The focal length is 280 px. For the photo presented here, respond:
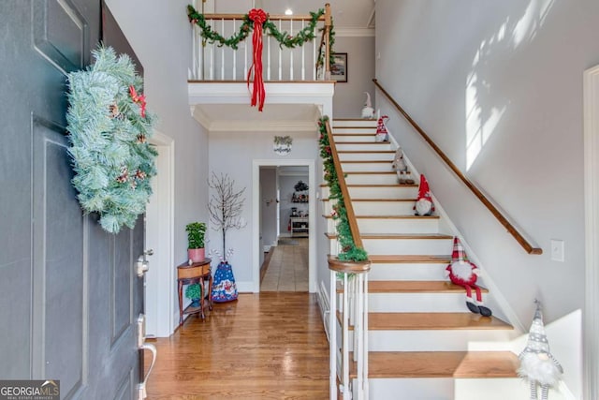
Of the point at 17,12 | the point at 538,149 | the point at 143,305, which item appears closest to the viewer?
the point at 17,12

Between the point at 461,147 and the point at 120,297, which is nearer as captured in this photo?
the point at 120,297

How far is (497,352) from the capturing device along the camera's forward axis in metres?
2.04

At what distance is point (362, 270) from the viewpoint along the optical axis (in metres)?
1.57

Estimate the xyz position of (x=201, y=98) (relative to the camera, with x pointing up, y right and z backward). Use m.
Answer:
(1.29, -1.25, -3.62)

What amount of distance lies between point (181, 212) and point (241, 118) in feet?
6.05

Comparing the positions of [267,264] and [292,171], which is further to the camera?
[292,171]

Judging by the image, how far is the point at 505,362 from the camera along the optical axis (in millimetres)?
1928

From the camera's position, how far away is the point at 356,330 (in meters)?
1.78

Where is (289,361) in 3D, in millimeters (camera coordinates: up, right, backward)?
(-1460, -89, -2568)

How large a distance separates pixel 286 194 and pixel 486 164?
9.71 meters

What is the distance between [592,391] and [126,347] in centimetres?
227

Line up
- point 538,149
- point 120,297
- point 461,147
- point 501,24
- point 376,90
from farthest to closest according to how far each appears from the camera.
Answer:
point 376,90 > point 461,147 > point 501,24 > point 538,149 > point 120,297

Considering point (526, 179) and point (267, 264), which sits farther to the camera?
point (267, 264)

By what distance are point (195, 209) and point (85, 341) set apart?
10.6ft

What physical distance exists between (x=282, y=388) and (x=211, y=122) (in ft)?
12.4

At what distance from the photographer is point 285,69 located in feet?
15.4

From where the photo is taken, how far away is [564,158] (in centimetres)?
166

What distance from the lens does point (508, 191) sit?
6.90 ft

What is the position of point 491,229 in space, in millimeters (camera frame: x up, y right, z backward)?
(-241, 1546, -2275)

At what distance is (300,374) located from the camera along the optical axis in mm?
2383

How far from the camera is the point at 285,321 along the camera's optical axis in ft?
11.2

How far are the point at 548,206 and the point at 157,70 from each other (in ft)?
10.7
